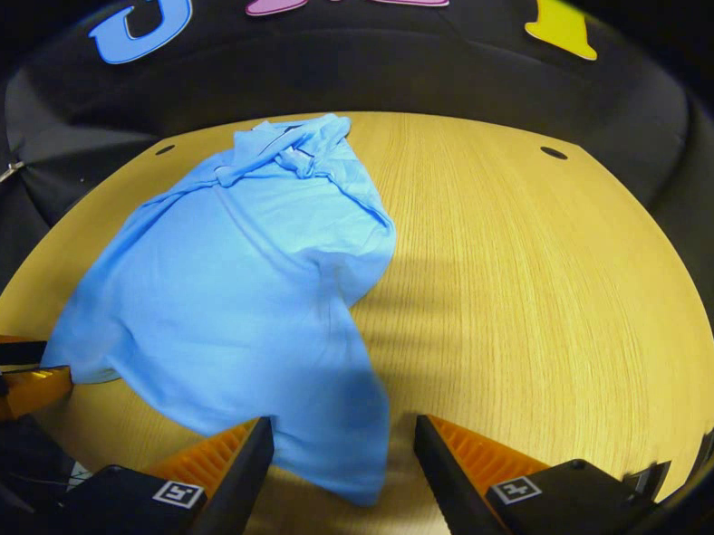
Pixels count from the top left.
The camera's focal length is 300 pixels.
range delta the shirt near (x=239, y=298) minus pixel (x=385, y=396) (centimeters) = 5.3
the table near (x=555, y=325) distance from viewpoint (centimeters) = 15.9
camera depth of pixel (x=208, y=193) (centimeters) = 30.3
depth reading for pixel (x=398, y=229) (centimeters) = 23.5
Distance (the table near (x=555, y=325), pixel (x=208, y=193)) (centimeters) = 36.6
viewer distance to pixel (x=578, y=262) (centimeters) = 20.2
pixel (x=186, y=411) depth from viewpoint (centimeters) = 12.6
